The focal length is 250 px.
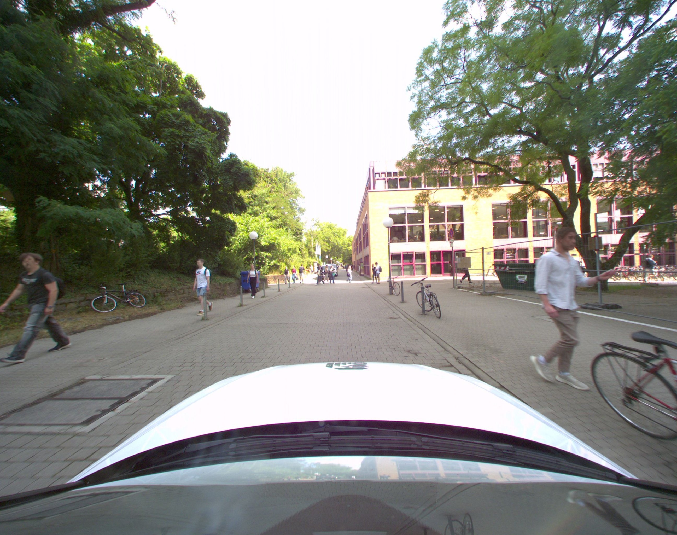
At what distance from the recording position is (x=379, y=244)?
2626 centimetres

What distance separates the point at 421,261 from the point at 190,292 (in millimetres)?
21259

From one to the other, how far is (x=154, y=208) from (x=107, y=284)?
35.9ft

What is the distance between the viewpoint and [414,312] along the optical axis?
7.88m

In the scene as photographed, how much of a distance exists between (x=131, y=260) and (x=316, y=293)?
336 inches

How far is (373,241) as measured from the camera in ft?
86.3

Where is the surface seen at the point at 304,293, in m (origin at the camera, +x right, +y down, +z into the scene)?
(-2.31, 1.61, 15.10)

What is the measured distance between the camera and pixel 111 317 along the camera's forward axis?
7810 millimetres

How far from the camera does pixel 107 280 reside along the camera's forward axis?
8780 mm

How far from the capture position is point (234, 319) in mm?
7756

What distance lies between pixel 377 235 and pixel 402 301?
16.6 meters

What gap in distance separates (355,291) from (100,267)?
11.5 meters

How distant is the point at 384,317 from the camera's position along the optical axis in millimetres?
7549

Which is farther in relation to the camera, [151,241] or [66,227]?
[151,241]

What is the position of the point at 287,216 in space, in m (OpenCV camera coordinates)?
(-7.24, -6.35, 33.14)

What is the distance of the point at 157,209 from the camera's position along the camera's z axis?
17687mm

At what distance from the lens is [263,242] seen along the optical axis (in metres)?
24.7

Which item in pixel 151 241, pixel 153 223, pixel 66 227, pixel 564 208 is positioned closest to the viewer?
pixel 66 227

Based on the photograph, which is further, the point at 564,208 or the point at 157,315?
the point at 564,208

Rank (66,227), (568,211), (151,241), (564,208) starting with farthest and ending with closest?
(564,208) → (568,211) → (151,241) → (66,227)

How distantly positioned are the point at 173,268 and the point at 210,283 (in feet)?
17.1

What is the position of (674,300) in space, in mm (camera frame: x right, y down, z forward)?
(9632, 994, 7368)

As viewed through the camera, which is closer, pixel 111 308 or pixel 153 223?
pixel 111 308
